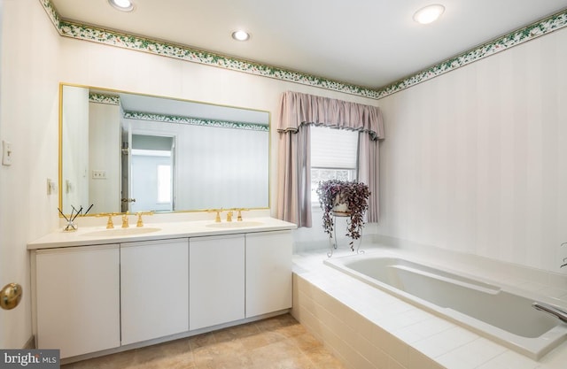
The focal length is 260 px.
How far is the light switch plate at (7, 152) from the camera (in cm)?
122.5
